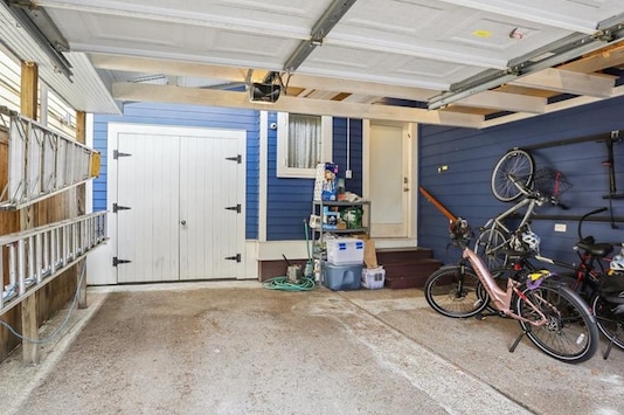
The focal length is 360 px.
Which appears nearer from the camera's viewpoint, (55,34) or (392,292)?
(55,34)

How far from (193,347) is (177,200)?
277cm

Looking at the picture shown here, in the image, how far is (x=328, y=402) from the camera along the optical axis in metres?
2.17

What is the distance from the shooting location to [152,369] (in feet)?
8.23

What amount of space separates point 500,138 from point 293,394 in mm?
4226

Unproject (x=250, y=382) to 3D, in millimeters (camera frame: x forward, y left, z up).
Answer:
(2385, 415, -1176)

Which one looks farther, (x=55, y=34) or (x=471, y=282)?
(x=471, y=282)

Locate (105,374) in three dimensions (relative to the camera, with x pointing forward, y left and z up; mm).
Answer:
(2420, 1439, -1164)

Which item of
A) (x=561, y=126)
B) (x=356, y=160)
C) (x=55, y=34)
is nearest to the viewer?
(x=55, y=34)

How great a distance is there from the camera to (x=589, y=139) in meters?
3.87

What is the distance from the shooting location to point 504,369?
270 cm

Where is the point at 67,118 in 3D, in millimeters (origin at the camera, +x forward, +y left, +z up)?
(4070, 2859, 1034)

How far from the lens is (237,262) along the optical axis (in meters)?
5.49

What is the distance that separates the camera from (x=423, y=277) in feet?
17.6

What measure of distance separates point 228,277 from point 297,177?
1874 mm

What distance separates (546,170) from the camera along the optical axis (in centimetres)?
427

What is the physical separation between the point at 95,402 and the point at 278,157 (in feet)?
13.1

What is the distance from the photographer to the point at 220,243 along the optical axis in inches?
212

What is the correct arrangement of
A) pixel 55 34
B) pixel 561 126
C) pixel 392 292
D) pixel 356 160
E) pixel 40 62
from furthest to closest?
pixel 356 160, pixel 392 292, pixel 561 126, pixel 40 62, pixel 55 34

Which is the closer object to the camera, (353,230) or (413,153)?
(353,230)

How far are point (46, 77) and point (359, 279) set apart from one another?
4184mm

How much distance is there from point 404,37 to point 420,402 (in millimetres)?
2243

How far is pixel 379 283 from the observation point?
5168 millimetres
